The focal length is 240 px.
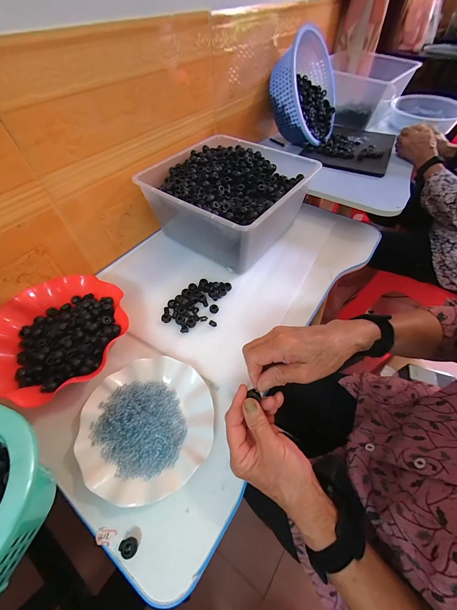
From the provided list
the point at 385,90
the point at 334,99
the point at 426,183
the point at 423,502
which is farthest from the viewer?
the point at 334,99

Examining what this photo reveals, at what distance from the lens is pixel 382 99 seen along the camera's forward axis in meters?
0.825

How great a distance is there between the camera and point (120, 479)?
30.5cm

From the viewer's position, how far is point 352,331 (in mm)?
285

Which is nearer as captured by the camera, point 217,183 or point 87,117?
point 87,117

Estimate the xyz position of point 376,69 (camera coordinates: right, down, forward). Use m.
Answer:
(0.622, -0.985, 1.010)

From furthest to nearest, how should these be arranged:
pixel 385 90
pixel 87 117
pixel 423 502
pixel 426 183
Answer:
pixel 385 90 > pixel 426 183 > pixel 87 117 > pixel 423 502

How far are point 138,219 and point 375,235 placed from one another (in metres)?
0.594

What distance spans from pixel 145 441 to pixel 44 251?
0.380 metres

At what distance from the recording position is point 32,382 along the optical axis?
371 mm

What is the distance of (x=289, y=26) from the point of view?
2.293 ft

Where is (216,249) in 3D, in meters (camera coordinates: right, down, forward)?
(-0.024, -0.115, 0.499)

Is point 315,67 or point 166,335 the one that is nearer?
point 166,335

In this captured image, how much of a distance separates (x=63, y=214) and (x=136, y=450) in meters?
0.415

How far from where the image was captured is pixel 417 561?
0.763ft

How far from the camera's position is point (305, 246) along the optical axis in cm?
59.0

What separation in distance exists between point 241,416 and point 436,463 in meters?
0.214

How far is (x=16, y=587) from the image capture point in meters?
0.328

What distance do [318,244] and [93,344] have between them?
0.529 meters

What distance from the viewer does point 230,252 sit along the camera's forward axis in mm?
481

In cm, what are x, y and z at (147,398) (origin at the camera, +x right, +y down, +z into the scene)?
(-12.2, 14.0, 36.2)

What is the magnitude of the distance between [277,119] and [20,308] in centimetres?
83.8

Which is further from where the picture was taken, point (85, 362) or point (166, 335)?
point (166, 335)
